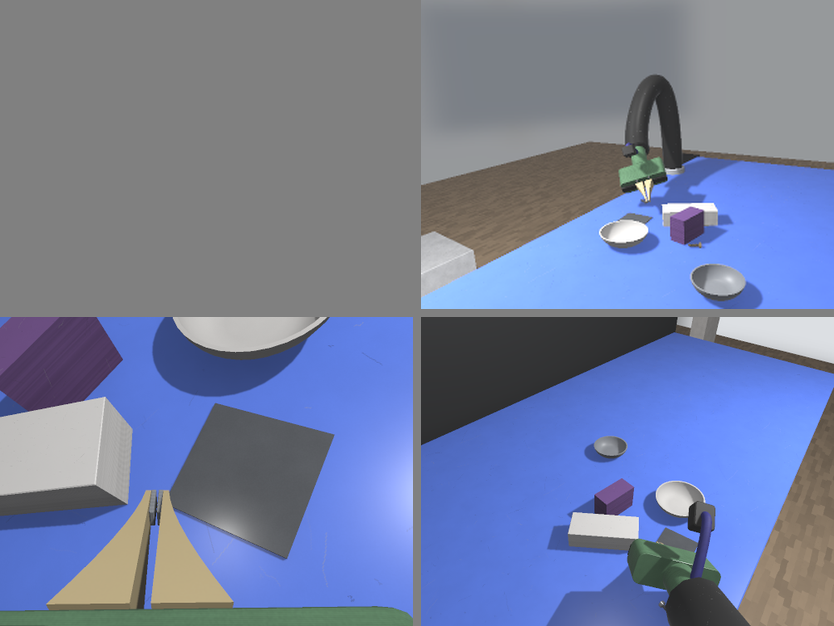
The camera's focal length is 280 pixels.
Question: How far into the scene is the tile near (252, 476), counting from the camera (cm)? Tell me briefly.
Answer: 16.2 cm, roughly.

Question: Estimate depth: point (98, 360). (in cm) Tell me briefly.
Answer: Roughly 20.3 cm.

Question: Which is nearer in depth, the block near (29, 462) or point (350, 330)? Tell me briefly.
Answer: The closer one is the block near (29, 462).

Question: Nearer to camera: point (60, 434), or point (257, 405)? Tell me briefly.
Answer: Point (60, 434) is nearer the lens.

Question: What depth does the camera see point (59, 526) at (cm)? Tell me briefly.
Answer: It's about 17.6 cm away.

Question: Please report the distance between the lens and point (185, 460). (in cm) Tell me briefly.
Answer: Roughly 17.7 cm.

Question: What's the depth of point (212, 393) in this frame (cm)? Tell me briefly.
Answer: Its depth is about 19.2 cm.

